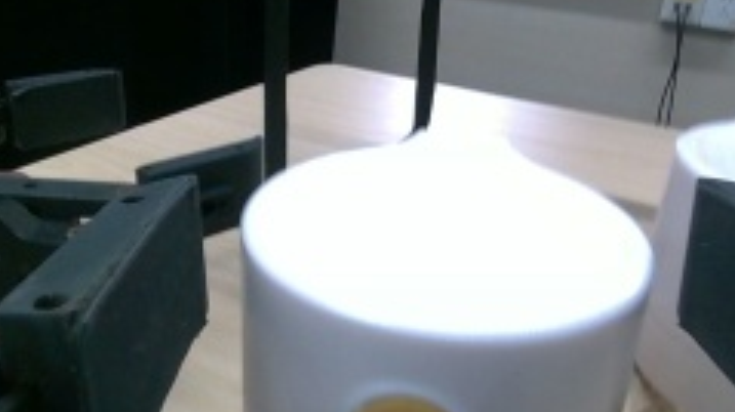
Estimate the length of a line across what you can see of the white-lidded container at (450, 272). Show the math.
Physical size ~ 5.1 cm
Edges: (244, 338), (635, 338)
Apparent size = 635 - 244 = 391 px
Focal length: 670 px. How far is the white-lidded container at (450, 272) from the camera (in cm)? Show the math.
Distance from the camera = focal length * physical size / apparent size = 670 * 5.1 / 391 = 8.7 cm
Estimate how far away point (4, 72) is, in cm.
127.8
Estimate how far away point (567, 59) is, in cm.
160.4
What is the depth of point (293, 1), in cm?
150.7
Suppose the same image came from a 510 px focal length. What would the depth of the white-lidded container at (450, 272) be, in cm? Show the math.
Distance from the camera = focal length * physical size / apparent size = 510 * 5.1 / 391 = 6.7 cm
